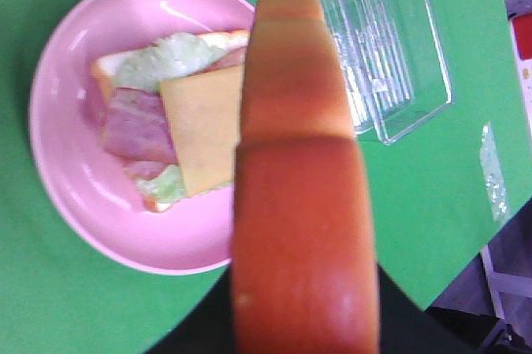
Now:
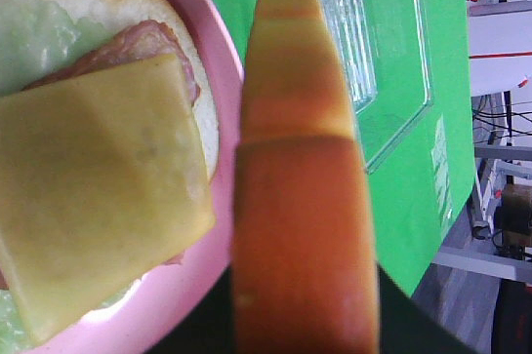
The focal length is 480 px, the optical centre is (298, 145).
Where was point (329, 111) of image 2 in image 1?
moved
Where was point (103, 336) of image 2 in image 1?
[222, 216]
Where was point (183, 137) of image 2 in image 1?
hidden
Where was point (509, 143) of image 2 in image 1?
out of view
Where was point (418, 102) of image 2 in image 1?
[442, 102]
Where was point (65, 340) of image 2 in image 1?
[204, 213]
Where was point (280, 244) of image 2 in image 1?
moved
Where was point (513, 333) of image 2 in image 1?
out of view
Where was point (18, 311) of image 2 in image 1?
[185, 178]
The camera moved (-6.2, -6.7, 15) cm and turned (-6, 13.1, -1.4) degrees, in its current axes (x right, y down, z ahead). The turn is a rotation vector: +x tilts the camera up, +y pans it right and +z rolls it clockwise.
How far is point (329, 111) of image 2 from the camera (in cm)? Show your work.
In image 1: it moved, so can't triangulate
Depth by eye ~ 7.4 cm
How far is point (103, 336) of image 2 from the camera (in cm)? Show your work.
In image 1: (222, 216)
Lens distortion: small
Without the rotation = (222, 216) rotated by (6, -13.1, 1.4) degrees = (103, 165)
Disparity in y = 165 - 336 = -171 px
Pixels from centre = 165 - 145 = 20 px
Depth = (focal length * move down - pixels from centre * move ahead) / disparity = (480 * (-6.7) - 20 * 15) / (-171) = (-3216 - 300) / (-171) = -3516 / (-171) = 20.6 cm
